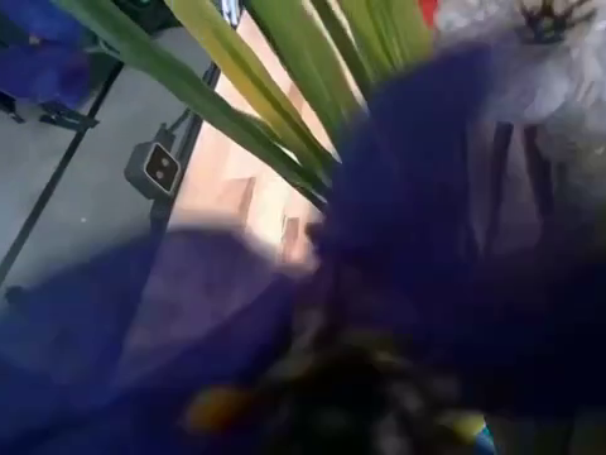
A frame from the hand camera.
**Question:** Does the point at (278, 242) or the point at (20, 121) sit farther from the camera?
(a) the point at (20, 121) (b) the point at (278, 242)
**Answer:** (a)

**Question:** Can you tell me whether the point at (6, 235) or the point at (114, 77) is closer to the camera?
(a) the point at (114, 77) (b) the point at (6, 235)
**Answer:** (b)

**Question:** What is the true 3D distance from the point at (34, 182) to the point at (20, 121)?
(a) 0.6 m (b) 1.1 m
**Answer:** (a)

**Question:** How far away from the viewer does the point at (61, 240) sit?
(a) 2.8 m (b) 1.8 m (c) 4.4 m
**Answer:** (b)

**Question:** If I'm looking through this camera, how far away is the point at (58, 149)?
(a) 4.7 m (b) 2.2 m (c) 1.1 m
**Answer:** (b)

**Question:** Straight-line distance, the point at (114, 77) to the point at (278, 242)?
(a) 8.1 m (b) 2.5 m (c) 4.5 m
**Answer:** (b)

